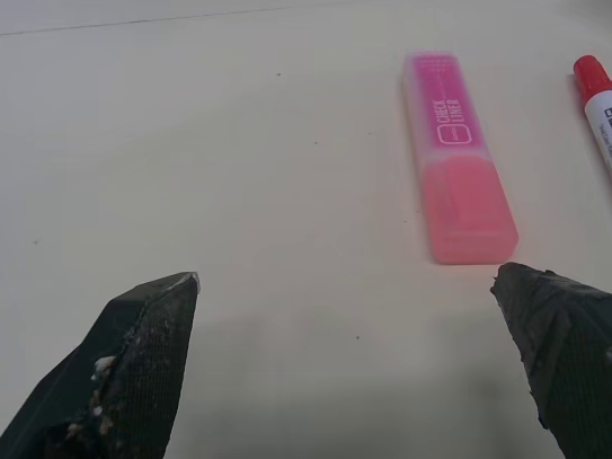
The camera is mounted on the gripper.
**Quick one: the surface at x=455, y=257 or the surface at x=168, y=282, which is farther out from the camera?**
The surface at x=455, y=257

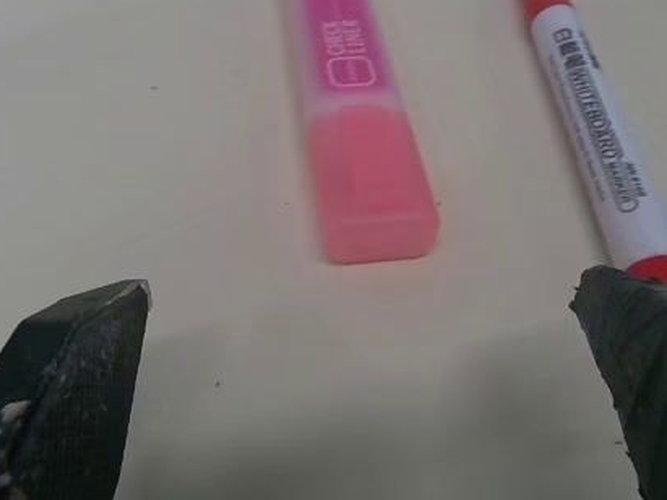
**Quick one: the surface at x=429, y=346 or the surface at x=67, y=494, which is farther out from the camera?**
The surface at x=429, y=346

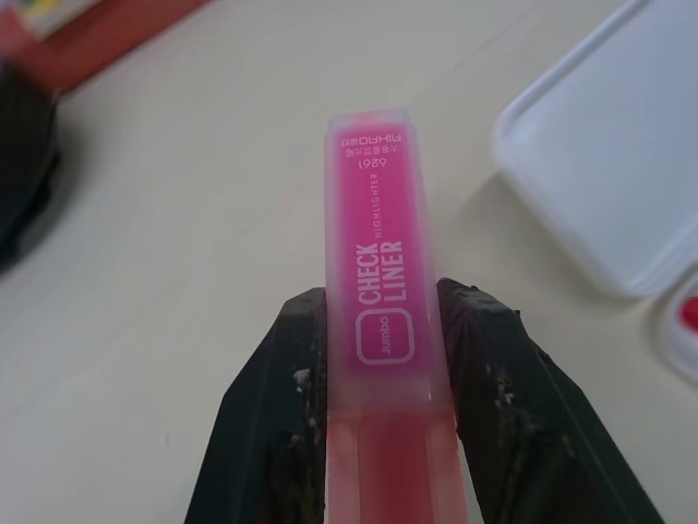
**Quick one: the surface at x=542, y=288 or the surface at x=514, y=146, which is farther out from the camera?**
The surface at x=542, y=288

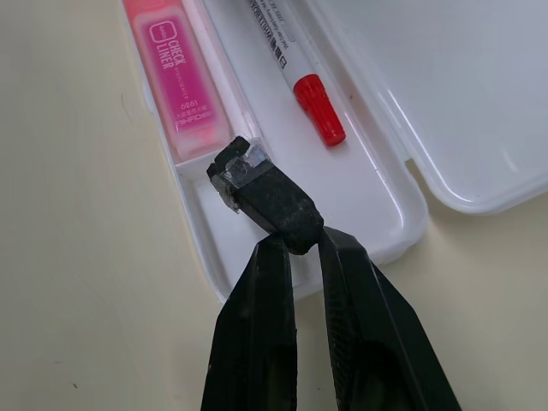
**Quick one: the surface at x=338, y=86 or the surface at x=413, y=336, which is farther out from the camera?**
The surface at x=338, y=86

